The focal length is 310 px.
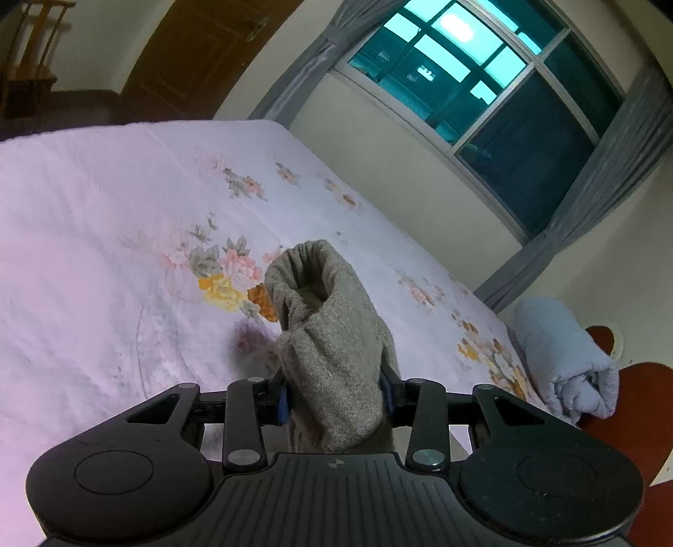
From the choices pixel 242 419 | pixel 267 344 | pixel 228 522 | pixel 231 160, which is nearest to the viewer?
pixel 228 522

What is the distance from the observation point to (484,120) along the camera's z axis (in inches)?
60.27

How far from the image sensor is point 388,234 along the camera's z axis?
3.592 feet

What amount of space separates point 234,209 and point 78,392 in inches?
15.84

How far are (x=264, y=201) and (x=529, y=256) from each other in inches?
69.02

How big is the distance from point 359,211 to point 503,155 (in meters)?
1.223

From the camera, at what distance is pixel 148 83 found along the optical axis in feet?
4.797

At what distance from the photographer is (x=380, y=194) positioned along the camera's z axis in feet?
5.571

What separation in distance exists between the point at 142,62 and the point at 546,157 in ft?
9.068

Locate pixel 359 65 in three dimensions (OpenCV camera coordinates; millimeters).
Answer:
(124, -1304, 1477)

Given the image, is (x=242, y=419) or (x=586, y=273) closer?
(x=242, y=419)

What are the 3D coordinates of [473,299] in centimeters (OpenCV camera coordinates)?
(62.1, 3.9, 135.0)

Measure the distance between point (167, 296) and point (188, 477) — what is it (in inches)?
10.82

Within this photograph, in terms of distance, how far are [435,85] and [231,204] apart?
1.628 metres

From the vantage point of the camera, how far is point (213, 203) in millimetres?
467

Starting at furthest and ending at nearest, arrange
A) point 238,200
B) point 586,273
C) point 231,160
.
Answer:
point 586,273, point 231,160, point 238,200

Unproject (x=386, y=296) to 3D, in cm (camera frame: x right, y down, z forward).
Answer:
(10.3, 1.2, 66.0)

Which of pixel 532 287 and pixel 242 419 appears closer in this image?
pixel 242 419

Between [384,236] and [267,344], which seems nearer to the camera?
[267,344]

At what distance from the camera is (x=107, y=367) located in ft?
0.620

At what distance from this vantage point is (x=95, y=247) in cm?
24.4

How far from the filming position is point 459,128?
159.0 centimetres

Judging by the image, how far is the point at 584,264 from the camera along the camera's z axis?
173.5 centimetres
